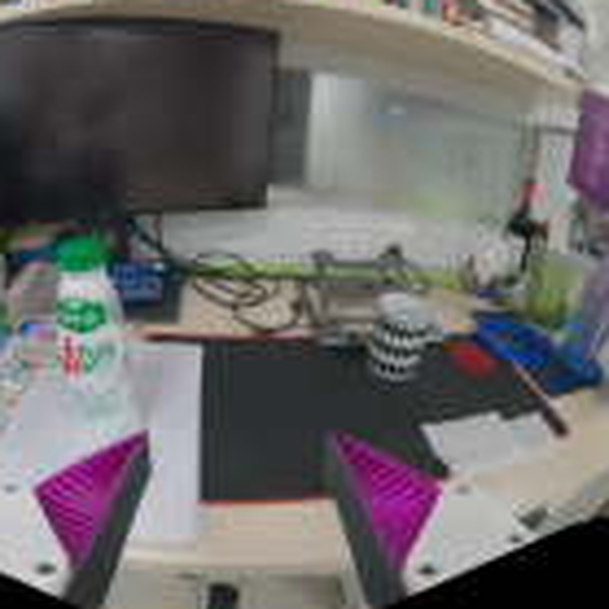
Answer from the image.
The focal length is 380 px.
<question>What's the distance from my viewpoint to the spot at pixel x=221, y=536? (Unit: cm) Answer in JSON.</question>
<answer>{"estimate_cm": 27.8}</answer>
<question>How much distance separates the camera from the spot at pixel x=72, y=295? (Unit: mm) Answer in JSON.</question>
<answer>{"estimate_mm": 262}</answer>
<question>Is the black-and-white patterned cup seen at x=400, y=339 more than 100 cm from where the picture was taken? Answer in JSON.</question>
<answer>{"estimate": false}</answer>
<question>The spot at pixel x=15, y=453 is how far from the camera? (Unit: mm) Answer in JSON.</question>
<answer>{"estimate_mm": 282}</answer>
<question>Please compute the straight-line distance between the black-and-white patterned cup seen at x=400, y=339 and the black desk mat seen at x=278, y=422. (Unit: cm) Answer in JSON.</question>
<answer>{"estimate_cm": 19.0}</answer>
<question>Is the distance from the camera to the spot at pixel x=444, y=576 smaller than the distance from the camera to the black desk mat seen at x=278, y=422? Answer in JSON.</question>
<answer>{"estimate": true}</answer>
